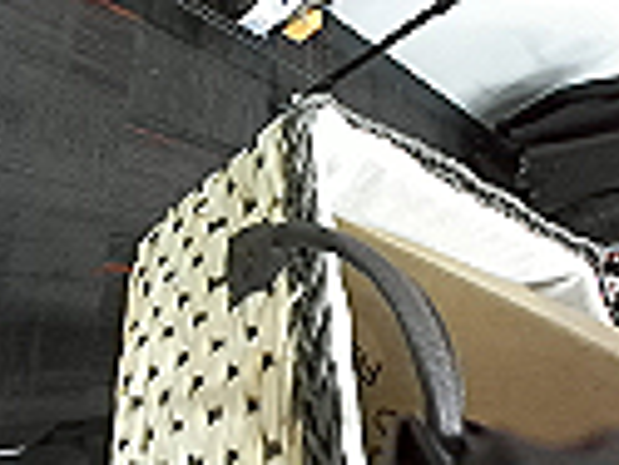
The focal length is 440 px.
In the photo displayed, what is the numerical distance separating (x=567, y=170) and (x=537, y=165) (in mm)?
106

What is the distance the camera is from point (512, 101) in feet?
6.31

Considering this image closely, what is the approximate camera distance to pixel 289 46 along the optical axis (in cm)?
142.8

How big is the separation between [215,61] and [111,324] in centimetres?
75.4

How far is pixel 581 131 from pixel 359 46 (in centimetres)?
85.5

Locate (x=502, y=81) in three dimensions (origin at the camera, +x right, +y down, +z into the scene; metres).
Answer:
(0.810, -0.633, 1.812)

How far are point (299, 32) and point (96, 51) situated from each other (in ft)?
1.55

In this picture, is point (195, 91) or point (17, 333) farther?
point (195, 91)

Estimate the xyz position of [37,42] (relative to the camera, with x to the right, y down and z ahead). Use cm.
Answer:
(-54.6, -38.4, 94.9)

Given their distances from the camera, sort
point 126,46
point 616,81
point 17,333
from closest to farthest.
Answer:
point 17,333
point 126,46
point 616,81

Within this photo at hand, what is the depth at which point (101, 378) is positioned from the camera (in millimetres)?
858

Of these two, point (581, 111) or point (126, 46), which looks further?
point (581, 111)

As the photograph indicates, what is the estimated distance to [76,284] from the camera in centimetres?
87.6

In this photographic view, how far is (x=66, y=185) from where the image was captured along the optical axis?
916mm

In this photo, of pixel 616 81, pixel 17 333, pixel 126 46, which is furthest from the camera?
pixel 616 81

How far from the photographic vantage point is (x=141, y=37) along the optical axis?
1.11 metres

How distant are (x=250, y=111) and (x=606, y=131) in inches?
46.55

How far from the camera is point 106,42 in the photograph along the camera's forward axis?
105.1cm

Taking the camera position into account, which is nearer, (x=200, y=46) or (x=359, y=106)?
(x=200, y=46)

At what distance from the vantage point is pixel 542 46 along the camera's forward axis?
1621mm

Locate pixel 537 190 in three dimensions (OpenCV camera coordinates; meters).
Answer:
(0.807, -0.150, 1.513)

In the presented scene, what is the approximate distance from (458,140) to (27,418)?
193.4cm

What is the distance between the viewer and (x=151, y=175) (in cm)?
104.2
